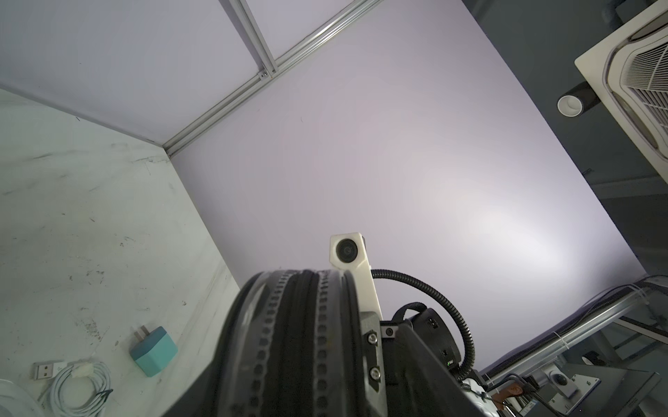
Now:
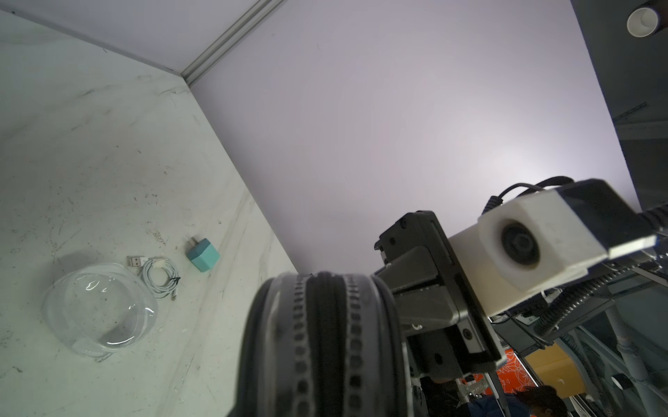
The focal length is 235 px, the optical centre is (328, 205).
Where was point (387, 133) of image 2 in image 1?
[373, 196]
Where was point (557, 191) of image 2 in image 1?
moved
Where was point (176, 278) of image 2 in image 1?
[106, 392]
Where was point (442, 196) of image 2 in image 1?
[438, 259]
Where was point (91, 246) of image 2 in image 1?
out of view
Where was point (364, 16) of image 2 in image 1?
[344, 94]
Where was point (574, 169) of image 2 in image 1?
[562, 224]
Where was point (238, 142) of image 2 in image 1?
[217, 211]
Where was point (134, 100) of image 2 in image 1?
[100, 166]
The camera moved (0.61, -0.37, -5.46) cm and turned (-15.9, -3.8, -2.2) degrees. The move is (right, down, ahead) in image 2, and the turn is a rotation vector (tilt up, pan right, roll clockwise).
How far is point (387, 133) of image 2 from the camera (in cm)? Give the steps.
Same point in image 1: (373, 196)
Lens distortion: small
Corrected for the turn = (373, 196) rotated by (15.9, 3.8, 2.2) degrees = (394, 130)
Shift in x = 394 - 387 = 7 px, too small to triangulate
Estimated depth ≈ 70.0 cm
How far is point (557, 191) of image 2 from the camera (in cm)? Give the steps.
Same point in image 1: it moved, so can't triangulate
Estimated depth ≈ 9.9 cm
